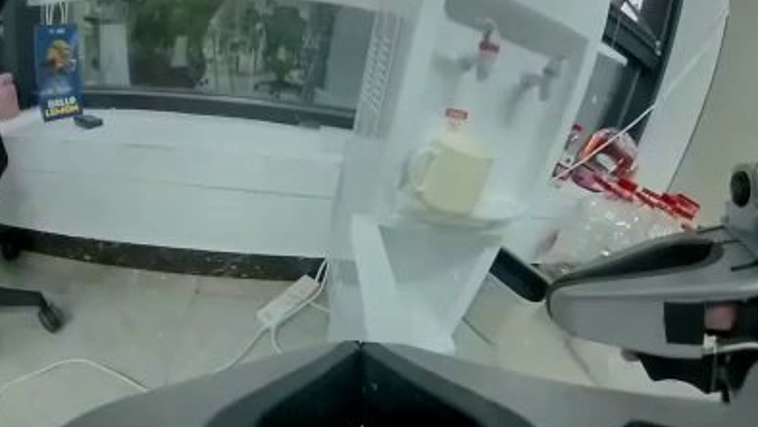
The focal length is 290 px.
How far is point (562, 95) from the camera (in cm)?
39.0
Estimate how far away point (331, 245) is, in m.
0.738
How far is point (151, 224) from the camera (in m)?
0.667
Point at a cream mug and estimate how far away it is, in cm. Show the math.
Pixel: (449, 172)
Opposite edges: (411, 160), (484, 184)
Apparent span = √((484 - 411)² + (184 - 160)²) = 77 px
True span ≈ 10.1 cm
Depth = focal length · true span / apparent span = 290 · 10.1 / 77 = 38.0 cm
